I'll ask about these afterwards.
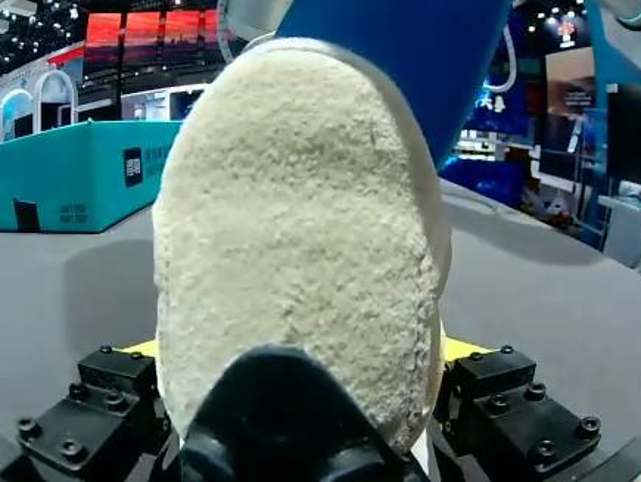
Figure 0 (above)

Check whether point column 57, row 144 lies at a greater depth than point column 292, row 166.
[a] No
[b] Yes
b
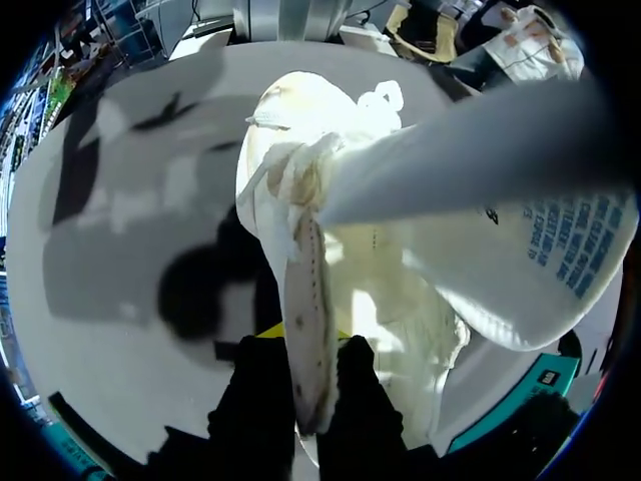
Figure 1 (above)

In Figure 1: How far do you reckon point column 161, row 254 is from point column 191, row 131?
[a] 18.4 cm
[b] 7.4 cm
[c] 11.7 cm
c
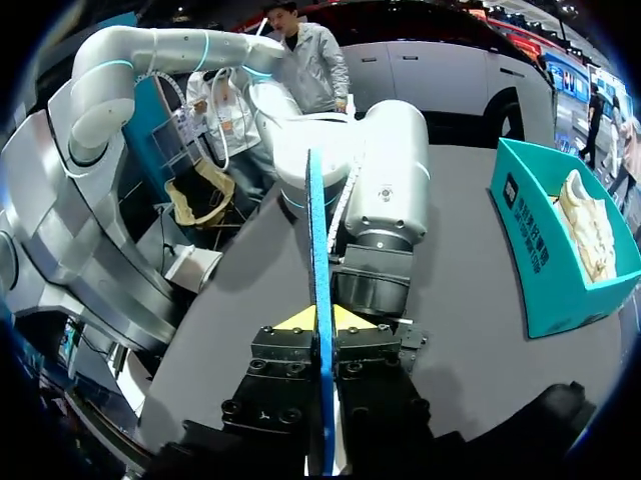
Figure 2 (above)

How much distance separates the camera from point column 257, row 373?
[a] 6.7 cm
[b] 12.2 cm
a
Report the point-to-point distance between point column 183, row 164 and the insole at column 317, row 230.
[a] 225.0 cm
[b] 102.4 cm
a
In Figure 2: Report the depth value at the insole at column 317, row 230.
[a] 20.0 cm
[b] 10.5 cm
b
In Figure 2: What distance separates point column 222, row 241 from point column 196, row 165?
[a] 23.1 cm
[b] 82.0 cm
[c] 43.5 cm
b
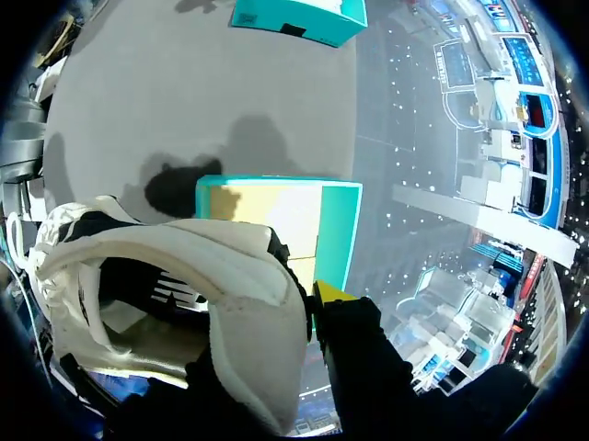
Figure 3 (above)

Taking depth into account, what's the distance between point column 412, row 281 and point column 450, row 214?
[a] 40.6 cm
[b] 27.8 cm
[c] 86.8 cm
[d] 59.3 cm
a
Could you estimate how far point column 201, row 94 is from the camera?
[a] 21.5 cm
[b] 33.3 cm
b
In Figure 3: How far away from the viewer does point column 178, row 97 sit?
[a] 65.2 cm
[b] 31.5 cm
b
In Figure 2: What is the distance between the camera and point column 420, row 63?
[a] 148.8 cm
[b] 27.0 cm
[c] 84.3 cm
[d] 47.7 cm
a
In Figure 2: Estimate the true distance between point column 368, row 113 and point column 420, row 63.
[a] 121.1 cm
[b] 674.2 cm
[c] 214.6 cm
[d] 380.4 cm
c
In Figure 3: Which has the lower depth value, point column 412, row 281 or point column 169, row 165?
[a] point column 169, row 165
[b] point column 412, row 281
a
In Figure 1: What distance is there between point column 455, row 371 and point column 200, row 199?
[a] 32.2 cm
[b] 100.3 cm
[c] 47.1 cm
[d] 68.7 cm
a
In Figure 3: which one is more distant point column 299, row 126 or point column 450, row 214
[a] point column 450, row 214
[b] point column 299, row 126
a
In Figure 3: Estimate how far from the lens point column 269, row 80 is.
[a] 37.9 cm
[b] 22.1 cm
a
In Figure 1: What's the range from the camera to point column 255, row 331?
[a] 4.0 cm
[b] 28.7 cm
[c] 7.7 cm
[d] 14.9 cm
d
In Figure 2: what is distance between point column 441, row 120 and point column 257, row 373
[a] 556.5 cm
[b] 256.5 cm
b
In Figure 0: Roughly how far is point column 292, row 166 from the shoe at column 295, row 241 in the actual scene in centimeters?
1.3 cm
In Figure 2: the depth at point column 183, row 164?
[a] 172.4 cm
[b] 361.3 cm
a
